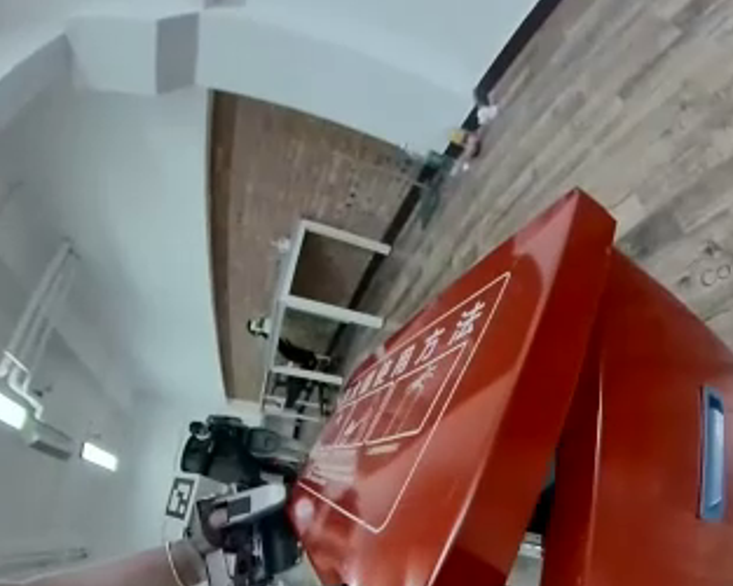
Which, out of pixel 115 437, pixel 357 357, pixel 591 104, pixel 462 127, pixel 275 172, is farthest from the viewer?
pixel 115 437

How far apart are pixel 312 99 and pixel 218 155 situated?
87.3cm

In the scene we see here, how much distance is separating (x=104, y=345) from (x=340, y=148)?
427.5cm

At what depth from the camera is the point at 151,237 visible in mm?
2938

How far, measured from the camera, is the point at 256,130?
7.544ft

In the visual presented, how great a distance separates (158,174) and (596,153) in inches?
103.19

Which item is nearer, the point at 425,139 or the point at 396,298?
the point at 425,139

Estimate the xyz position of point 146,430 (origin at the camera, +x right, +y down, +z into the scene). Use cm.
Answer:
(-382.3, 204.4, 533.1)

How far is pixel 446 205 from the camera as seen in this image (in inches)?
79.06

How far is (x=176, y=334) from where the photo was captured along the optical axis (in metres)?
4.14

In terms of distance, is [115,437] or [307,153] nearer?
[307,153]

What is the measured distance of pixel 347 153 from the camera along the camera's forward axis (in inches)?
93.63

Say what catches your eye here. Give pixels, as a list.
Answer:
- lid (460, 423)

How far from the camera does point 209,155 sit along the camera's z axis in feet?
7.80

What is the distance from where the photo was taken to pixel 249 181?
2611mm

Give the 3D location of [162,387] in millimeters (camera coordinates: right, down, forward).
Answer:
(-3453, 1375, 5516)

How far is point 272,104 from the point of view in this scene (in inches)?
84.98

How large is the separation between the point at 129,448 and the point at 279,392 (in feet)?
11.51
